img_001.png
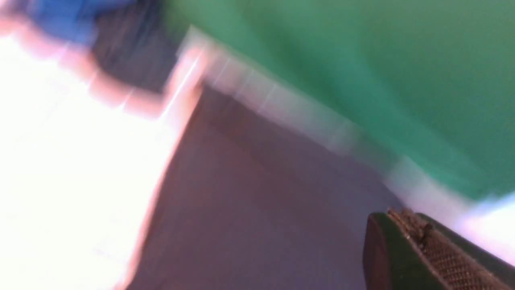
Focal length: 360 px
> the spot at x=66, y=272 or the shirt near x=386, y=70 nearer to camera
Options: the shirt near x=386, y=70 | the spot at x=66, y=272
the spot at x=66, y=272
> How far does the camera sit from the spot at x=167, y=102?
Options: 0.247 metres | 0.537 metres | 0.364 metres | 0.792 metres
0.537 metres
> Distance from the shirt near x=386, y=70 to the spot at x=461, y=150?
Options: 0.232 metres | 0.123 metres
0.232 metres
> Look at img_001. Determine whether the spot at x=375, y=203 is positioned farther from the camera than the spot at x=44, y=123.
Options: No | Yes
Yes
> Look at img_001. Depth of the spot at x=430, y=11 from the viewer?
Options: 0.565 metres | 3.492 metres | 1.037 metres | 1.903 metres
0.565 metres
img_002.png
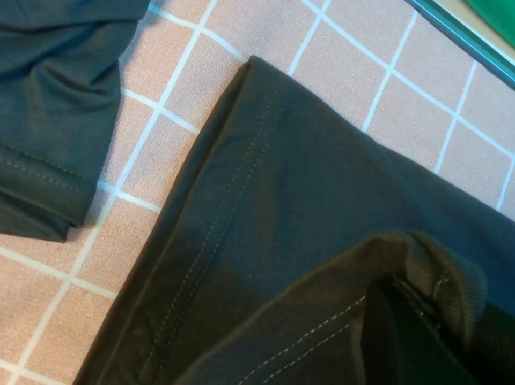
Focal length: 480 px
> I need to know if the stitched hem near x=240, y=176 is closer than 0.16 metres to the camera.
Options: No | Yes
No
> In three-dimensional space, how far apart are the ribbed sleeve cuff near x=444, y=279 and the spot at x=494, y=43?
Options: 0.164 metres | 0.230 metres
0.230 metres
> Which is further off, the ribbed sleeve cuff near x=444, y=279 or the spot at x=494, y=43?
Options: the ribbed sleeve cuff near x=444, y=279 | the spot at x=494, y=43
the spot at x=494, y=43
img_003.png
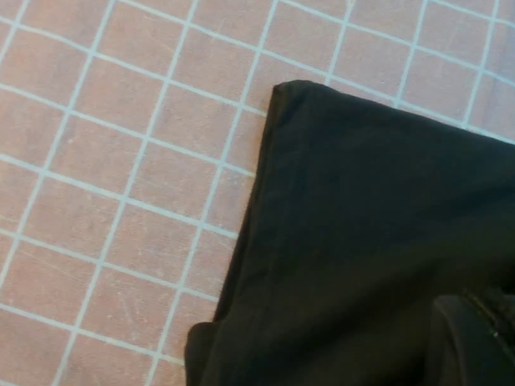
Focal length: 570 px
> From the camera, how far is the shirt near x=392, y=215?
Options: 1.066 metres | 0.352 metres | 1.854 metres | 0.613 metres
0.352 metres
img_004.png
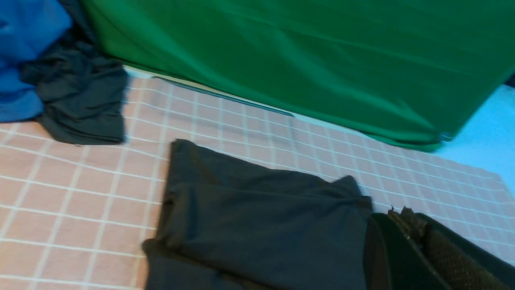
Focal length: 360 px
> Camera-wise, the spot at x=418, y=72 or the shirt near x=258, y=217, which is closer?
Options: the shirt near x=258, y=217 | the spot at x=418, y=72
the shirt near x=258, y=217
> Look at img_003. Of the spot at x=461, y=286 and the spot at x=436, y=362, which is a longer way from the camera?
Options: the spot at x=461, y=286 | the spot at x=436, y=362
the spot at x=461, y=286
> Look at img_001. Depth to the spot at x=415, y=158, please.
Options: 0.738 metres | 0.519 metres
0.738 metres
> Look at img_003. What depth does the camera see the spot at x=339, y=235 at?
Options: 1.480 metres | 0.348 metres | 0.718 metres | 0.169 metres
0.348 metres
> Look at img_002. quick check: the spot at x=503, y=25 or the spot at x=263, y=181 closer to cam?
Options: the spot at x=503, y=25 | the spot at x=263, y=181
the spot at x=263, y=181
